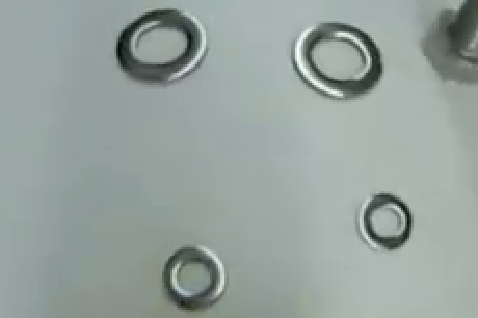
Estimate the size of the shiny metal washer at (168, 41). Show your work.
Physical span ≈ 3.6 cm
Edges: (126, 70), (199, 21)
Apparent span = √((199 − 126)² + (70 − 21)²) = 88 px
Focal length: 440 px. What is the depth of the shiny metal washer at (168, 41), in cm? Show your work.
Depth = focal length × physical span / apparent span = 440 × 3.6 / 88 = 18.0 cm
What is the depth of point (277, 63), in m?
0.167
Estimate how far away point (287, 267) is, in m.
0.135
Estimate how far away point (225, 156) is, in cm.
15.1
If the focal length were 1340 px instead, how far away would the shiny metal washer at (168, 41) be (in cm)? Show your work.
Depth = focal length × physical span / apparent span = 1340 × 3.6 / 88 = 54.8 cm
